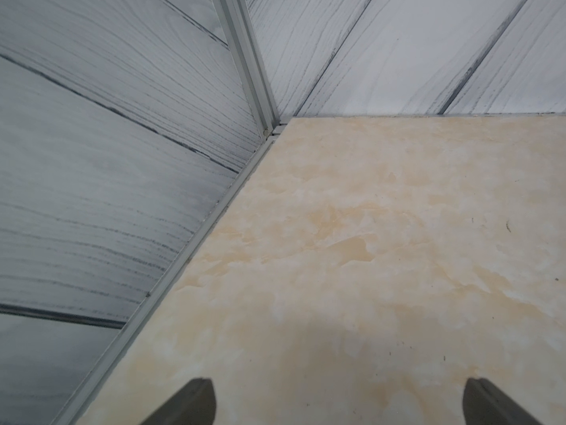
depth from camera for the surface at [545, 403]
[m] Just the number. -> 0.117
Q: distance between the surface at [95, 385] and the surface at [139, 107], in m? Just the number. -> 0.242
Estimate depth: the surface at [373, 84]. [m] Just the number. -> 0.377
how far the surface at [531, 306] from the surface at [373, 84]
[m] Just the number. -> 0.324
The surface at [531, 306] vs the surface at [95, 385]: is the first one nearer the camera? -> Yes
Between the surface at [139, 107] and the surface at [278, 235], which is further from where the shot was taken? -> surface at [139, 107]
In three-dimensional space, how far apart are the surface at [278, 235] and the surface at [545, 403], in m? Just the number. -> 0.218
